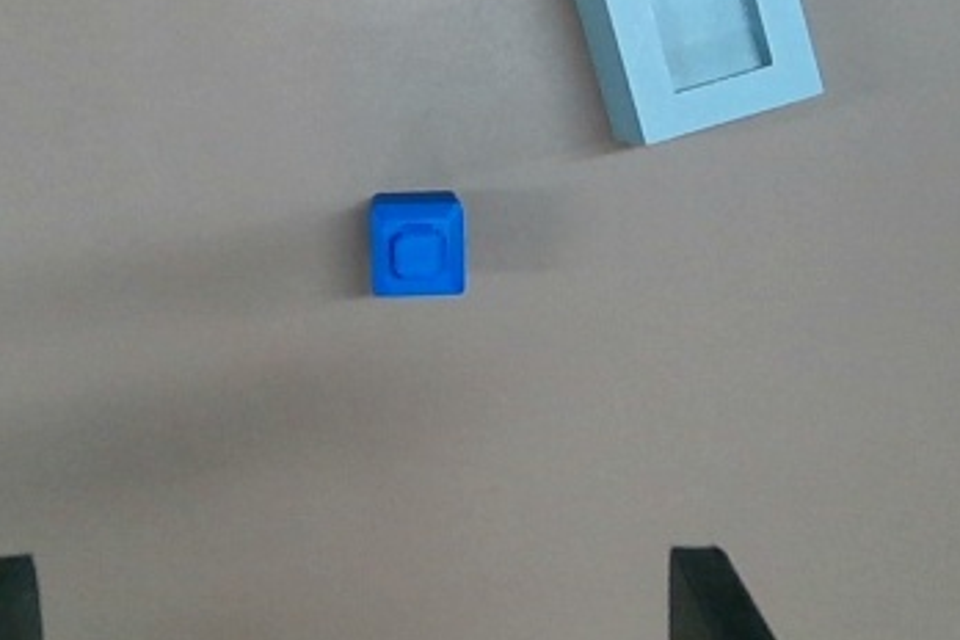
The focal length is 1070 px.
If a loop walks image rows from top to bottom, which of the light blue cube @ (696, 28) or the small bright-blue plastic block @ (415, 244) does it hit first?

The light blue cube.

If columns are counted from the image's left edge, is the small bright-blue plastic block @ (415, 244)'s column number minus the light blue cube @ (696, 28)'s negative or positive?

Negative.

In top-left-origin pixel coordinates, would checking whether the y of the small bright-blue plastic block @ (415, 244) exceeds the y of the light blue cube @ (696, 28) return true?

Yes.

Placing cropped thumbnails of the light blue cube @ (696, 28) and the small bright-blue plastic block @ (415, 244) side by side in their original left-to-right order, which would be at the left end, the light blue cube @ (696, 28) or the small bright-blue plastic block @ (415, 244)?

The small bright-blue plastic block.

